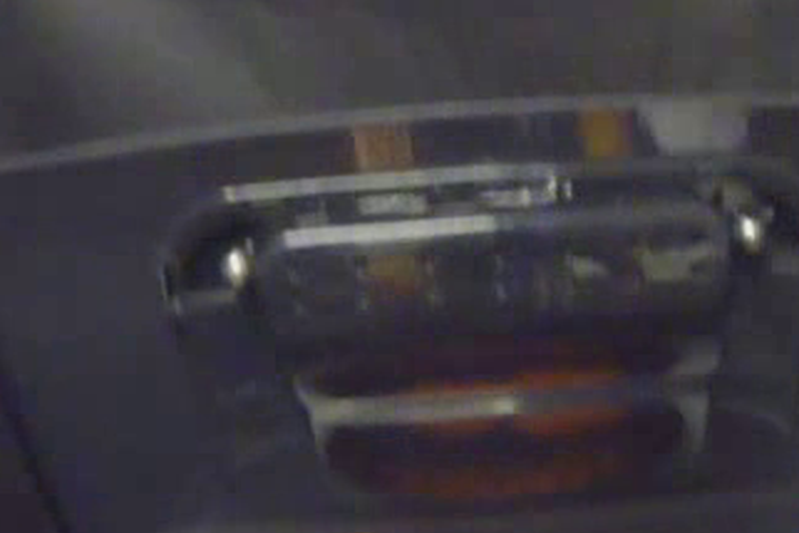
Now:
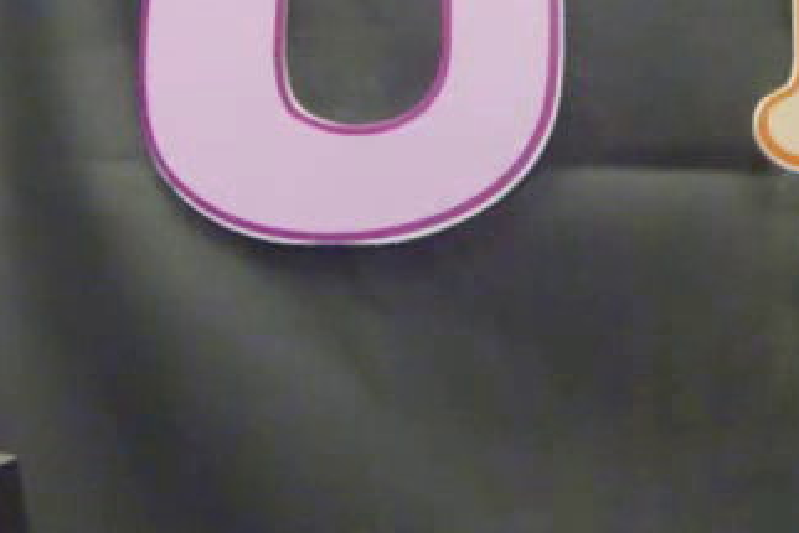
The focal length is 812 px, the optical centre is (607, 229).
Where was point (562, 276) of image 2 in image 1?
out of view
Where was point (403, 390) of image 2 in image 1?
[303, 88]
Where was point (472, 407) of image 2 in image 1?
[373, 100]
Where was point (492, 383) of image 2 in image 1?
[392, 73]
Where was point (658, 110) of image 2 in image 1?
out of view
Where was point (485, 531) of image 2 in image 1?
hidden
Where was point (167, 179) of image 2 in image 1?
out of view
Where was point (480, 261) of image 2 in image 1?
out of view
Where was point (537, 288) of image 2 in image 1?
out of view
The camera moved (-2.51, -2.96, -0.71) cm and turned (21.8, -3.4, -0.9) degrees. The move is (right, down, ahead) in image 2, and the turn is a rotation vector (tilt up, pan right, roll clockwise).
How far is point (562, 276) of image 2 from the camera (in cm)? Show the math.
In image 1: out of view, so can't triangulate
Estimated depth ≈ 42.0 cm
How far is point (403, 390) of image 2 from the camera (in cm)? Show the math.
In image 1: (303, 88)
Lens distortion: too large to triangulate
Estimated depth ≈ 41.2 cm
